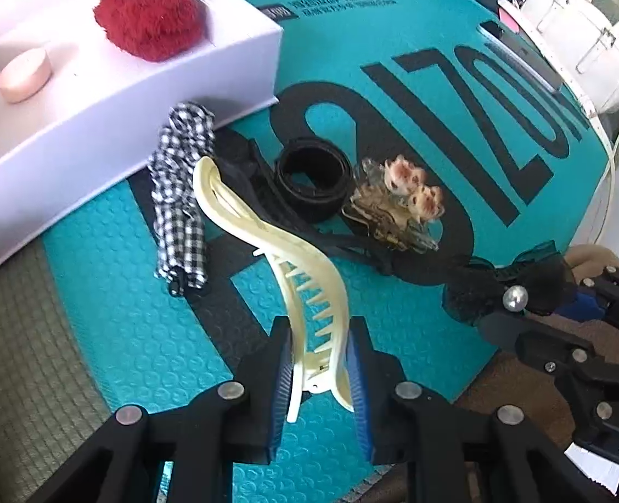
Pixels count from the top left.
How far does the camera sit from the gingham scrunchie at (x=181, y=186)? Answer in a sentence.
Answer:
The gingham scrunchie at (x=181, y=186) appears at a camera distance of 6.0 inches.
Tell me the distance from the viewpoint to the red pompom at (x=148, y=17). Answer in a sentence.
Answer:
Seen from the camera, the red pompom at (x=148, y=17) lies at a depth of 6.7 inches.
what is distance of the phone at (x=521, y=50) to the camera
Answer in a sentence.
Answer:
The distance between the lens and the phone at (x=521, y=50) is 13.8 inches.
Less than 3 inches between the lens and the open white box at (x=103, y=137)?
Answer:
no
Work out how far the paw-print clip at (x=406, y=198) is from the camera's viewpoint. Answer in a sentence.
Answer:
In this image, the depth of the paw-print clip at (x=406, y=198) is roughly 6.2 inches.
